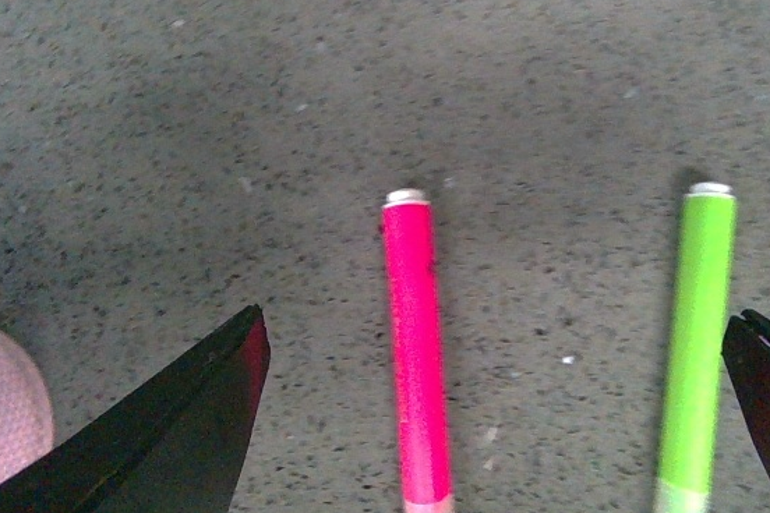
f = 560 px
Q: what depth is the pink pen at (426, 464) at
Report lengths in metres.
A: 0.166
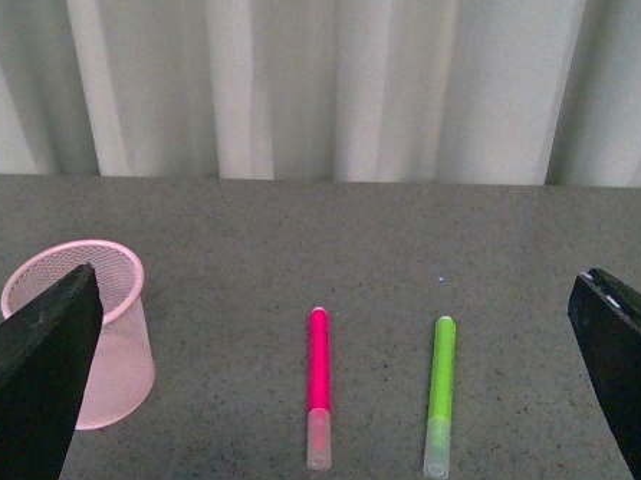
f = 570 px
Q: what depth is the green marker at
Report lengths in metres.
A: 0.362
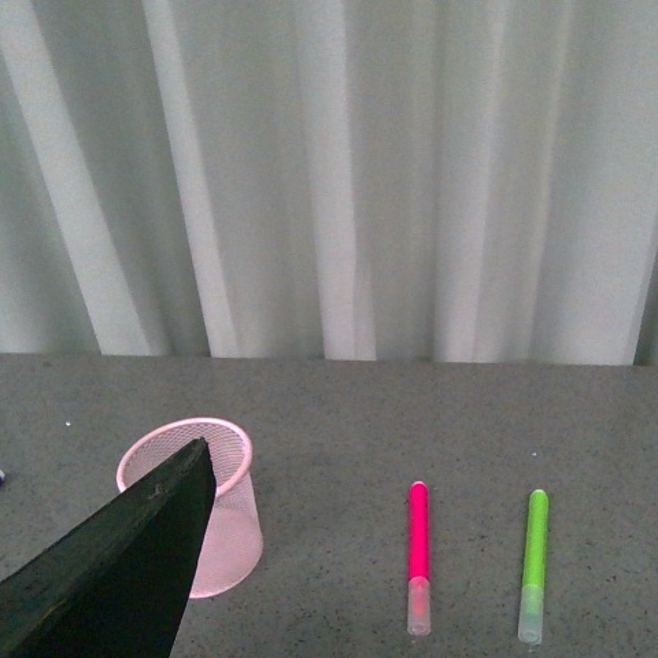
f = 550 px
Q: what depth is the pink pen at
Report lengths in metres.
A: 0.458
